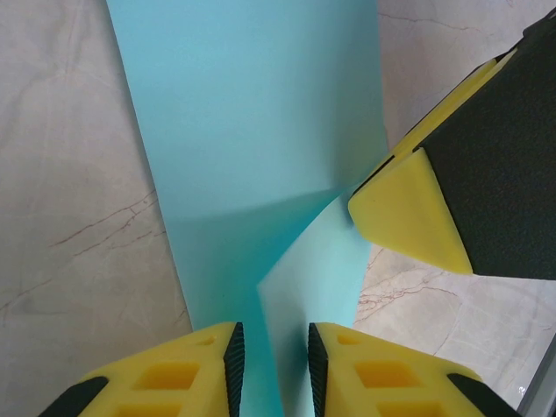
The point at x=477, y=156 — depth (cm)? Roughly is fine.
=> Roughly 8 cm from the viewpoint.
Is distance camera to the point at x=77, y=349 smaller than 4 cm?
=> Nope
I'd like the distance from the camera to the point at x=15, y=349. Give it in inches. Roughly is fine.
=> The point at x=15, y=349 sits about 3 in away.
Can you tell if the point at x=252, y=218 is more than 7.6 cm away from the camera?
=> Yep
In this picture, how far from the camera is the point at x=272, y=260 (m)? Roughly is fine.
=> Approximately 0.11 m.
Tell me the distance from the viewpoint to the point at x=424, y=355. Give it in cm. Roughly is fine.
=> About 7 cm from the camera.
